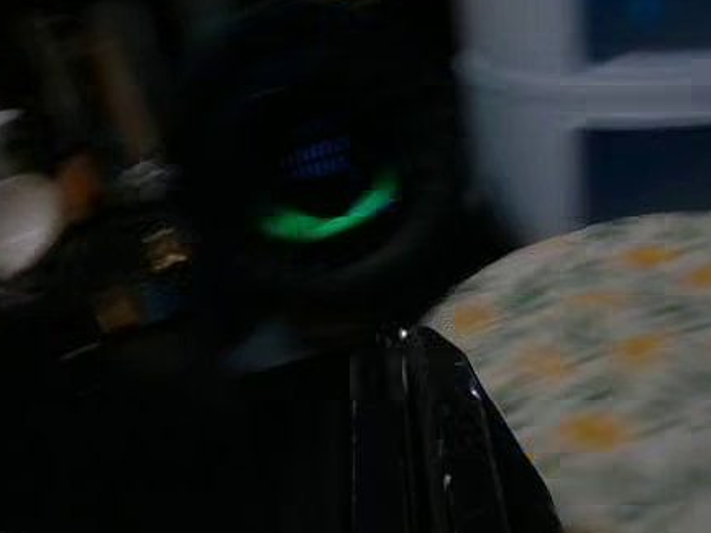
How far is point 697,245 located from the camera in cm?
26.9

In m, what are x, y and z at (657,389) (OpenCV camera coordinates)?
(0.094, 0.038, 0.209)

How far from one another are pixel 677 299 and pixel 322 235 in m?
0.159

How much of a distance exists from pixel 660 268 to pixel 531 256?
0.166 ft

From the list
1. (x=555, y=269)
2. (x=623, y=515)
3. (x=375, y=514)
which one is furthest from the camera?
(x=555, y=269)

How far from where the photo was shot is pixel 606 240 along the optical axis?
0.932ft

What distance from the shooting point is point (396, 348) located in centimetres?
9.5

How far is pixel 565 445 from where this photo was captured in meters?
0.197

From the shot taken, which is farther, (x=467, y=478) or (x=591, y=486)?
(x=591, y=486)

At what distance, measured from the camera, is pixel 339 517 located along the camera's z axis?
69 mm

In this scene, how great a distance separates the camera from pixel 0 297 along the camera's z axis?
0.468m

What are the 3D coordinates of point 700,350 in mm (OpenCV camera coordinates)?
(113, 27, 219)

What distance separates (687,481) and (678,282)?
0.096 metres

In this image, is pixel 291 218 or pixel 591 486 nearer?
pixel 591 486

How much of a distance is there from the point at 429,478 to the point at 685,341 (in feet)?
0.602

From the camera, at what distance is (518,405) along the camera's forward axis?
0.702 ft

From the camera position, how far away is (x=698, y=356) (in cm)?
21.7

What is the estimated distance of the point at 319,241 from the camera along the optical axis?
327mm

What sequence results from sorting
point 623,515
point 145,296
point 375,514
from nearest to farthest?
point 375,514
point 623,515
point 145,296

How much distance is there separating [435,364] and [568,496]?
0.113 m

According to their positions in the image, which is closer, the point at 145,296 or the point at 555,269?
the point at 555,269

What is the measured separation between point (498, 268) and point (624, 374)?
77mm

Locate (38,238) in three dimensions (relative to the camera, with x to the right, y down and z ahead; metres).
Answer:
(-0.243, -0.021, 0.511)
